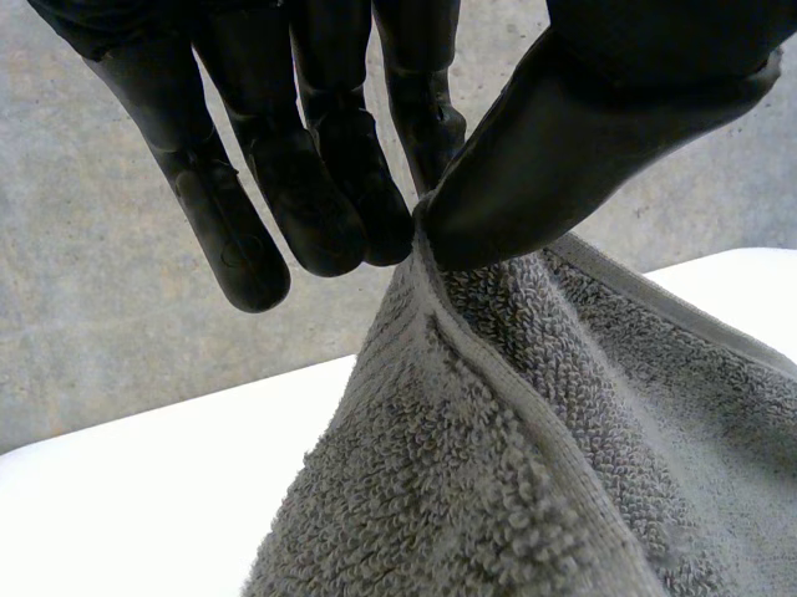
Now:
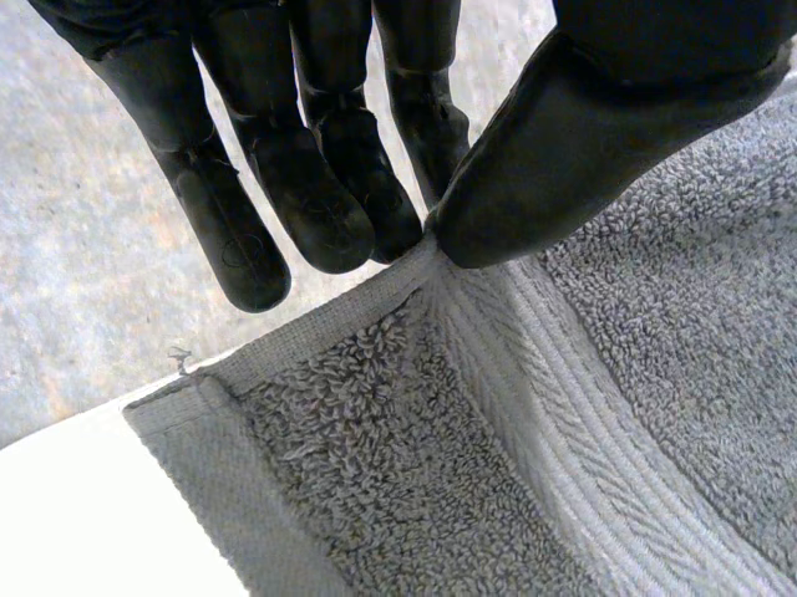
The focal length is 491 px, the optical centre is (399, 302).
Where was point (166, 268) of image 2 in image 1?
[166, 315]
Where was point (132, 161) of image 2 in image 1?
[151, 221]
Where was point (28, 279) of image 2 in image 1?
[47, 312]
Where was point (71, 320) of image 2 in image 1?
[78, 350]
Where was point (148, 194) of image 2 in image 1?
[161, 250]
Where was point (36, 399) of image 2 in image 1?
[37, 414]
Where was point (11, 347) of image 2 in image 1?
[23, 367]
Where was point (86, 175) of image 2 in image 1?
[110, 230]
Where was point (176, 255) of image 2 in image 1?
[177, 305]
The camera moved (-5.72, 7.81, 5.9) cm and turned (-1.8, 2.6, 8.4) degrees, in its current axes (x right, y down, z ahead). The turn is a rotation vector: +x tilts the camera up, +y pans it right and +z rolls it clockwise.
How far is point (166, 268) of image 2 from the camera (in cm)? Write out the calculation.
In image 1: (166, 315)
Lens distortion: small
With the camera's turn undone = (166, 315) rotated by (1.8, -2.6, -8.4) degrees = (142, 336)
Disparity in y = 336 - 268 = 68 px
Pixels from centre = 336 - 302 = 34 px
Depth = (focal length * move down - pixels from centre * move ahead) / disparity = (491 * 7.81 - 34 * 5.9) / 68 = (3834.71 - 200.6) / 68 = 3634.11 / 68 = 53.4 cm
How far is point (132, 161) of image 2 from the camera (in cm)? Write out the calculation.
In image 1: (151, 221)
Lens distortion: small
With the camera's turn undone = (151, 221) rotated by (1.8, -2.6, -8.4) degrees = (110, 243)
Disparity in y = 243 - 161 = 82 px
Pixels from centre = 243 - 302 = -59 px
Depth = (focal length * move down - pixels from centre * move ahead) / disparity = (491 * 7.81 - (-59) * 5.9) / 82 = (3834.71 - (-348.1)) / 82 = 4182.81 / 82 = 51.0 cm
